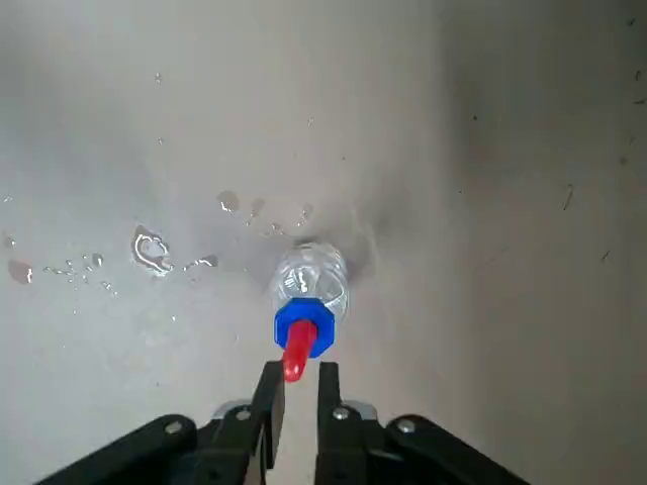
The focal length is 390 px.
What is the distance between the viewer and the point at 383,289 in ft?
1.07

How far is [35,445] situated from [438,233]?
42.6 centimetres

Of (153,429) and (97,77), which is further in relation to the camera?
(97,77)

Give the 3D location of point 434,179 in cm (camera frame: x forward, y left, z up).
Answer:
(30.3, -8.5, 5.0)

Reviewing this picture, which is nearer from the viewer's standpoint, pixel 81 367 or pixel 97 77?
pixel 97 77

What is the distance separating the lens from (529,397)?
13.62 inches

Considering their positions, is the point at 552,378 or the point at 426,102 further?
the point at 552,378

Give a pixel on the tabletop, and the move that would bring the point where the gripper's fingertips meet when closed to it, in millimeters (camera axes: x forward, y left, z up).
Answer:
[425, 182], offset (148, -86, 103)

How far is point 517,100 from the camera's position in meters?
0.29

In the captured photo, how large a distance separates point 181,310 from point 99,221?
9.9 centimetres

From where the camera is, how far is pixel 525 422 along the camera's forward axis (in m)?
0.35

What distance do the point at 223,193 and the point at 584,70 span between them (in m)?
0.28

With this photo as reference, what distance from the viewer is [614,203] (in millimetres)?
303

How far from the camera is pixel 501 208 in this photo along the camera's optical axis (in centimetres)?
30.7

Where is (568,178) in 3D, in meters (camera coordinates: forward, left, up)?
(0.300, -0.188, 0.051)

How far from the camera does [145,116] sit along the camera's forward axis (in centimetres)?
29.9

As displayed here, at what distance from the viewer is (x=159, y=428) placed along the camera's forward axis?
0.10 metres

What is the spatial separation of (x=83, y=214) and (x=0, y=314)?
126 millimetres
